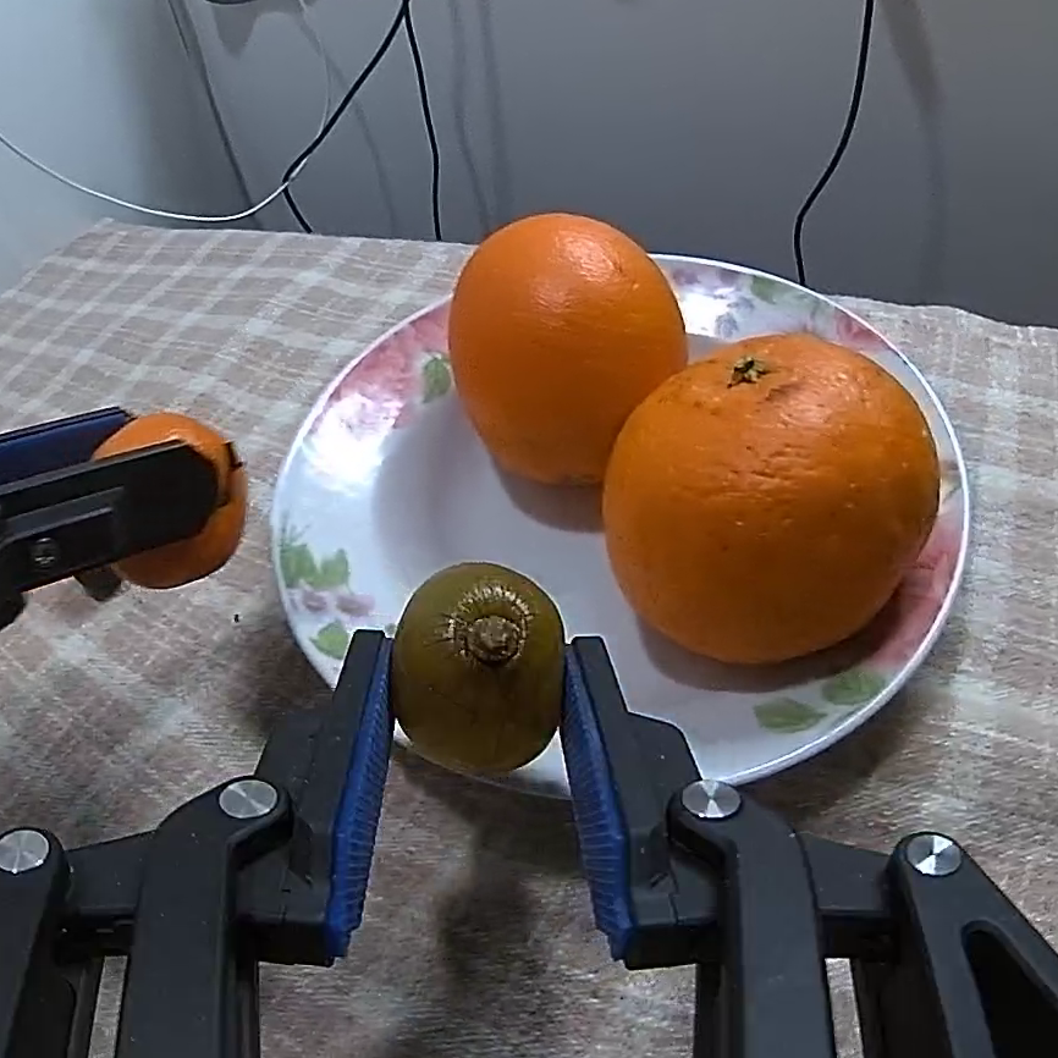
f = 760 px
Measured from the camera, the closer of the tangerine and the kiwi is the kiwi.
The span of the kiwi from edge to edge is 26 millimeters.
